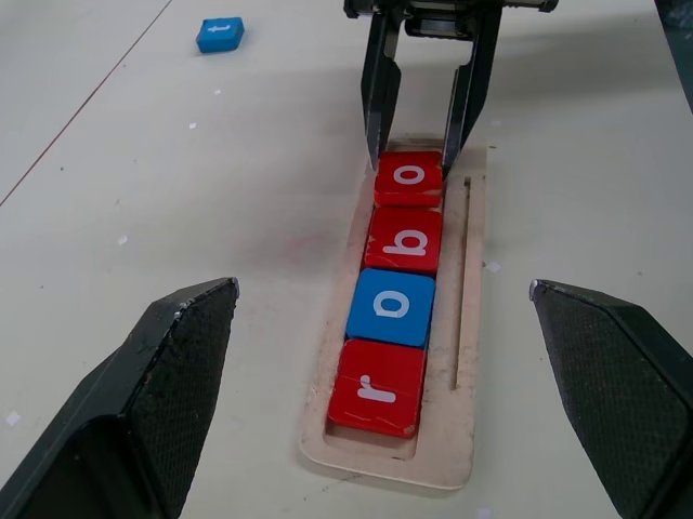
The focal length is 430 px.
Question: Is the point at (172, 168) in front of the point at (552, 263), as seen from the camera? Write 1 for yes and 0 for no.
Answer: 0

Question: distance from camera to the point at (157, 39)? [millimeters]
Answer: around 329 mm

Question: Compare the depth of the point at (199, 274) and the point at (681, 376). Which is farther?
Answer: the point at (199, 274)

Question: Say which is more distant from the camera: the point at (342, 479) or the point at (560, 369).
Answer: the point at (342, 479)

Question: How far apart are the point at (552, 263) and the point at (681, 376) in real space, point to point? [millimeters]
Answer: around 125 mm

Question: How long would a straight line from the point at (172, 168) to the point at (560, 369) be? [millimeters]
Answer: around 223 mm

